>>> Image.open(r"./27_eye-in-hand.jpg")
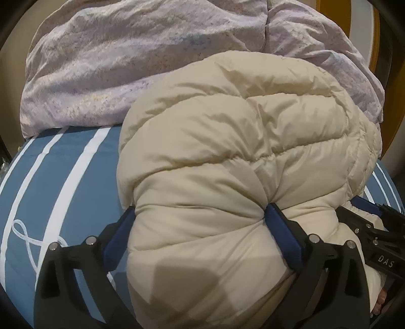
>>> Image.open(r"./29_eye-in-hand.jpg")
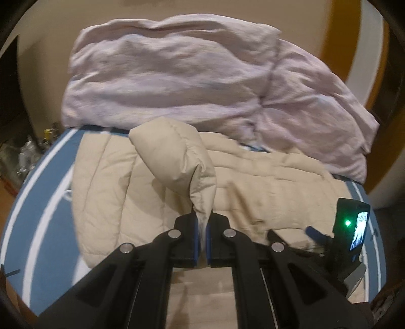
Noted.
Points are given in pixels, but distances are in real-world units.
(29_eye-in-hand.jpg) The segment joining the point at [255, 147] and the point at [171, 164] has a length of 14.0 inches.
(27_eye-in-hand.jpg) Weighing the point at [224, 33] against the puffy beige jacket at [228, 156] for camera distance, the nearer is the puffy beige jacket at [228, 156].
